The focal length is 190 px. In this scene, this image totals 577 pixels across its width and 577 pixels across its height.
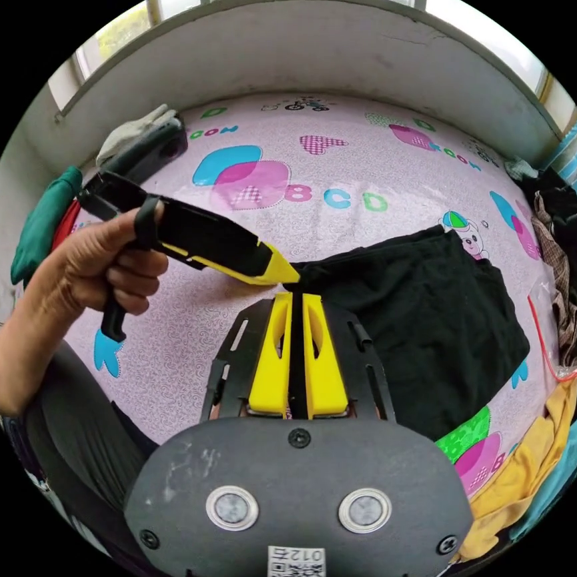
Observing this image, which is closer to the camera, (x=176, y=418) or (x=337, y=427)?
(x=337, y=427)

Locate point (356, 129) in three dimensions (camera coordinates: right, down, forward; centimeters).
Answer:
(18.8, -46.0, 40.3)

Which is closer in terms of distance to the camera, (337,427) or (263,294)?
(337,427)

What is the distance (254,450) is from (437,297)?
28.9 cm

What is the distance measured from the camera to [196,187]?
1.164ft

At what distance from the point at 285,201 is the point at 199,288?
207 mm

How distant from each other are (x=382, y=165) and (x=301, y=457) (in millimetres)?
496

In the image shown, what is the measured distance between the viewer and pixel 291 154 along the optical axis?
1.202 feet

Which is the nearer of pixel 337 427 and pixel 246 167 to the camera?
pixel 337 427

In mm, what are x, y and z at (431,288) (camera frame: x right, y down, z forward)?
(209, -1, 225)

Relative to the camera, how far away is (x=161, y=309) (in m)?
0.270

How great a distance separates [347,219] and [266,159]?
24.1 centimetres

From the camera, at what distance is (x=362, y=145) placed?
0.372 m

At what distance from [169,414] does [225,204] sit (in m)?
0.372

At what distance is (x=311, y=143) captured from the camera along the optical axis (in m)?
0.379

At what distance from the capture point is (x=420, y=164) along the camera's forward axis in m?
0.347

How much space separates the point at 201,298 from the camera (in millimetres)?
271

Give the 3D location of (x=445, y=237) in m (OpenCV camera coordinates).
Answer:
(0.275, -0.091, 0.250)

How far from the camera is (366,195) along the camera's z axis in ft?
1.025

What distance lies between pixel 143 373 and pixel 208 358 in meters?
0.135

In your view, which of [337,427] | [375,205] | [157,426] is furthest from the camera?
[375,205]

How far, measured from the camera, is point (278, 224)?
0.982 feet

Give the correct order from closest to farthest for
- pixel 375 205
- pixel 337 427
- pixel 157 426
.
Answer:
1. pixel 337 427
2. pixel 157 426
3. pixel 375 205
